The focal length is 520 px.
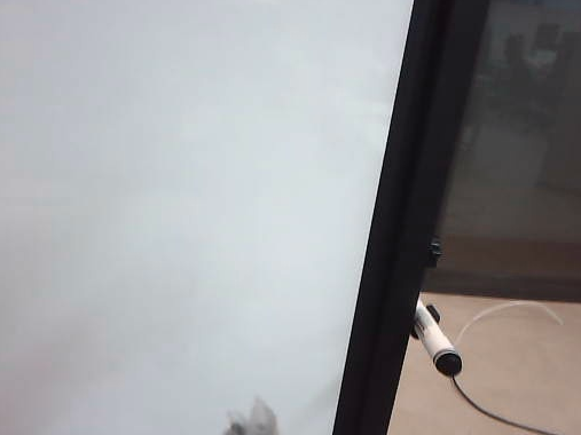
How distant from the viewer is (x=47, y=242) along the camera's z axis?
31.5 cm

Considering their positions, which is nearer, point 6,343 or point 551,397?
point 6,343

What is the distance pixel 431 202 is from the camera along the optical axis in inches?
12.01

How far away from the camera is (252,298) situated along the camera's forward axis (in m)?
0.338

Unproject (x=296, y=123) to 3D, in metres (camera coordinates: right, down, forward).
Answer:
(0.003, -0.054, 0.300)

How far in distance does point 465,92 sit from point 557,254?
212.6cm

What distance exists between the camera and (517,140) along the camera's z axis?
1.953m

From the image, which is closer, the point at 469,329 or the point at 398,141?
the point at 398,141

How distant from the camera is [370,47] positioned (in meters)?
0.287

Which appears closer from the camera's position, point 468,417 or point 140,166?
point 140,166

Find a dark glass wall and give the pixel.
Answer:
(566, 129)

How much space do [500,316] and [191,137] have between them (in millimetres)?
2032

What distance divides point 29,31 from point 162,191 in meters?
0.106

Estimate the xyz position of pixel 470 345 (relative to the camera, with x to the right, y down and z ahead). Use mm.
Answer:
(641, 455, 1842)

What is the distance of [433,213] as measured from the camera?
30.8 cm

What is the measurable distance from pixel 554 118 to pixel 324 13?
191.2cm

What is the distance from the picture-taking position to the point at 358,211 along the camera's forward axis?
0.321m

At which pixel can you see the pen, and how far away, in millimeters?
(436, 342), 309 millimeters

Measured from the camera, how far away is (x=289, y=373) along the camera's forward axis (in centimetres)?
36.1
